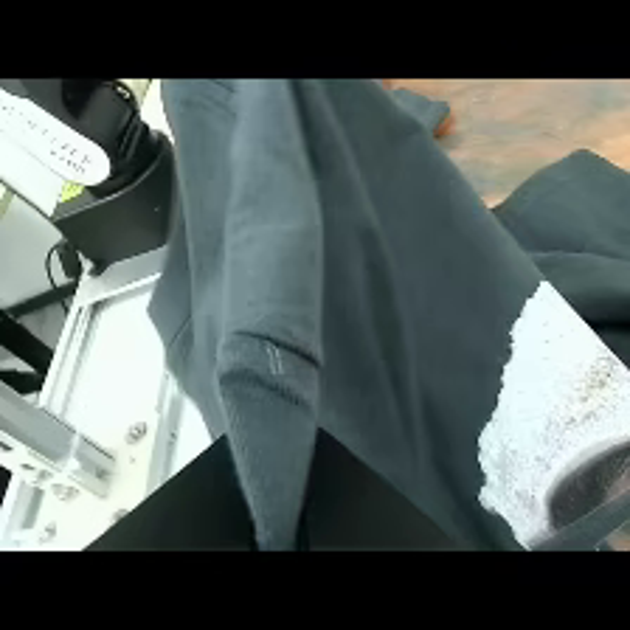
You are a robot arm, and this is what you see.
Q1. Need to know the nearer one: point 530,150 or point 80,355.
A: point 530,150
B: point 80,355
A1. A

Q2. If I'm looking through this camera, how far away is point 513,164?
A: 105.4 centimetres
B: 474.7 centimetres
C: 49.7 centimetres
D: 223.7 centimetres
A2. C

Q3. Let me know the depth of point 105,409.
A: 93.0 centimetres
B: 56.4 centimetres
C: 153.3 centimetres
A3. B

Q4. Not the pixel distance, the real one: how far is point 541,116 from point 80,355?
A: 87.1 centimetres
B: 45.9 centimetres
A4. B

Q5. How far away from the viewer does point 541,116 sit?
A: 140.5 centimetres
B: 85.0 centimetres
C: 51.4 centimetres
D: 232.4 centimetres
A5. C

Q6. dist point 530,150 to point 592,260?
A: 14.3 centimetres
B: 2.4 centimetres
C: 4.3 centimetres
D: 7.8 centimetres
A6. A

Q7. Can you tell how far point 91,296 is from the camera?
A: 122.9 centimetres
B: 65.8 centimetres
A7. B

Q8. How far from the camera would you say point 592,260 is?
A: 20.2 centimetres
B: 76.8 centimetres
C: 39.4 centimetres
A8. C

